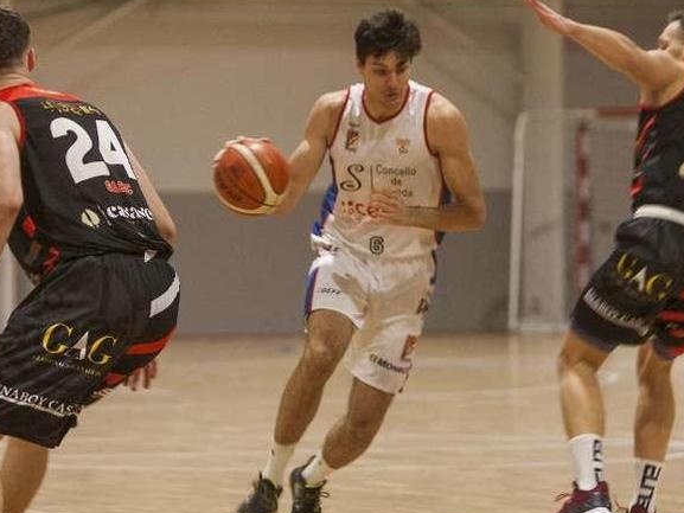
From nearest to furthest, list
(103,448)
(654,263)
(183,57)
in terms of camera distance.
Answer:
(654,263)
(103,448)
(183,57)

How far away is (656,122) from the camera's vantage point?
37.4ft

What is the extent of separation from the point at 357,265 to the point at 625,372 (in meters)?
15.9

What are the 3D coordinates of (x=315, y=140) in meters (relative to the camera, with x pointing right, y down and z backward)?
(-0.11, -0.48, -13.07)

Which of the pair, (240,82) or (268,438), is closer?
(268,438)

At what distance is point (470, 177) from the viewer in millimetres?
12767

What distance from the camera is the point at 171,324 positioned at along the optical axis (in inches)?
394

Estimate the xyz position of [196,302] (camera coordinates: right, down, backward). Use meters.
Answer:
(-1.93, 0.61, -41.94)

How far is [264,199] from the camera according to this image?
1232cm

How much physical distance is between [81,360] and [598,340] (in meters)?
2.59

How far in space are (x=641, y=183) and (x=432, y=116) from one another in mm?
1526

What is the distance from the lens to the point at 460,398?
2401 centimetres

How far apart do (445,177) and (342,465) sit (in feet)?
4.10

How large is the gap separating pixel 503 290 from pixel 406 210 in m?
31.4

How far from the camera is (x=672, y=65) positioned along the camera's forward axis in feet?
36.9

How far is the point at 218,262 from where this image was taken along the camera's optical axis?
138ft

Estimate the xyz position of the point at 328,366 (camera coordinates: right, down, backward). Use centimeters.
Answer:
(-5, 43, -1234)

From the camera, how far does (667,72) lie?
442 inches

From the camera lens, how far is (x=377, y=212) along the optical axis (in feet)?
41.4

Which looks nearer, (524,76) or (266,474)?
(266,474)

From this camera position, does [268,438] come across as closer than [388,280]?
No

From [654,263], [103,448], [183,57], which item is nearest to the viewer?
[654,263]

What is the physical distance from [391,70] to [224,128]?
2952 centimetres
